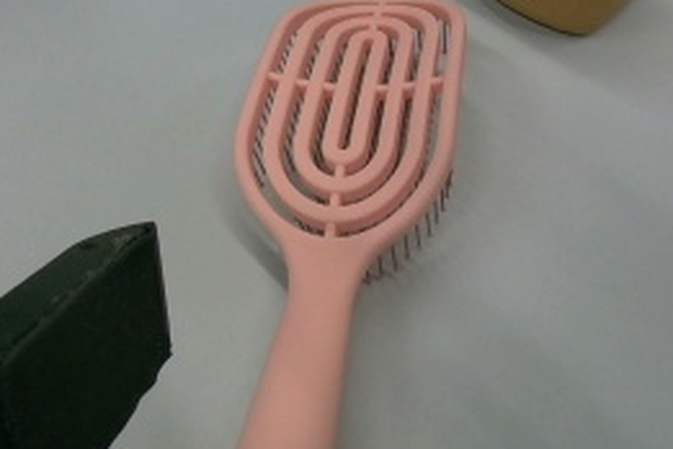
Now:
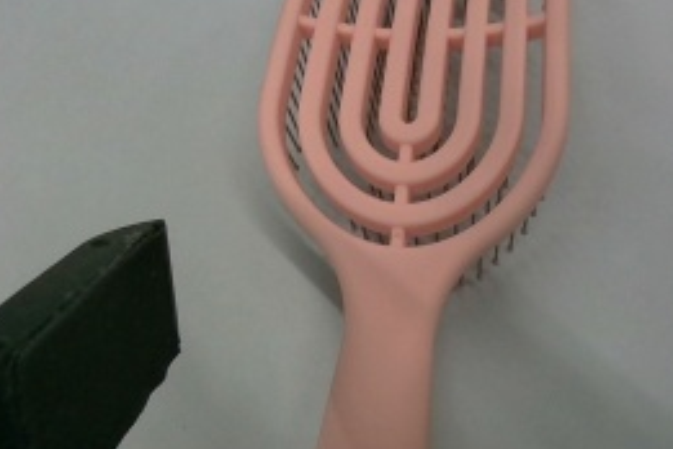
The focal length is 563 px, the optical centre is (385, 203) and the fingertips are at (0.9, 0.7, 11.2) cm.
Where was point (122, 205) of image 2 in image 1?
[121, 215]
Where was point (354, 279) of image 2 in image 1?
[296, 264]
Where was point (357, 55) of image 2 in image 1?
[309, 102]
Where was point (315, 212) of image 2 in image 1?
[274, 216]
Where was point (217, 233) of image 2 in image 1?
[198, 237]
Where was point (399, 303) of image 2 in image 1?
[327, 281]
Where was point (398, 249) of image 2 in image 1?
[330, 238]
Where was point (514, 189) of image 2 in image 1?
[415, 195]
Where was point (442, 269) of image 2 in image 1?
[361, 252]
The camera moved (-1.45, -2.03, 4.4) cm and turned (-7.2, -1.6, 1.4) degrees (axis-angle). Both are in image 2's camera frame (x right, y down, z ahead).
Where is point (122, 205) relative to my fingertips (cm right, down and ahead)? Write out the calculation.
In image 1: (121, 215)
Lens distortion: small
Corrected for the turn = (121, 215) rotated by (7.2, 1.6, -1.4) degrees = (138, 151)
Shift in y = 151 - 205 = -54 px
Pixels from centre = 151 - 203 = -52 px
Depth = (focal length * move down - pixels from centre * move ahead) / shift = (563 * (-2.03) - (-52) * 4.4) / (-54) = (-1142.89 - (-228.8)) / (-54) = -914.09 / (-54) = 16.9 cm
Right of the camera = (x - centre x) * depth / focal length = (122 - 385) * 16.9 / 563 = -7.9 cm
Down from the camera = (y - centre y) * depth / focal length = (205 - 203) * 16.9 / 563 = 0.1 cm
Offset = (right, down, depth) - fingertips = (-7.9, 0.1, 16.9) - (0.9, 0.7, 11.2) = (-8.8, -0.6, 5.7) cm
Would the fingertips close on that exact spot? no
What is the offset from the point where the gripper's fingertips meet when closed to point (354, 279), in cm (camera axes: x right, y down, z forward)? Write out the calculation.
In image 1: (296, 264)
Lens distortion: small
Corrected for the turn = (296, 264) rotated by (7.2, 1.6, -1.4) degrees = (313, 195)
Shift in y = 195 - 279 = -84 px
Pixels from centre = 195 - 203 = -8 px
Depth = (focal length * move down - pixels from centre * move ahead) / shift = (563 * (-2.03) - (-8) * 4.4) / (-84) = (-1142.89 - (-35.2)) / (-84) = -1107.69 / (-84) = 13.2 cm
Right of the camera = (x - centre x) * depth / focal length = (354 - 385) * 13.2 / 563 = -0.7 cm
Down from the camera = (y - centre y) * depth / focal length = (279 - 203) * 13.2 / 563 = 1.8 cm
Offset = (right, down, depth) - fingertips = (-0.7, 1.8, 13.2) - (0.9, 0.7, 11.2) = (-1.6, 1.1, 2.0) cm
Would the fingertips close on that exact spot? maybe
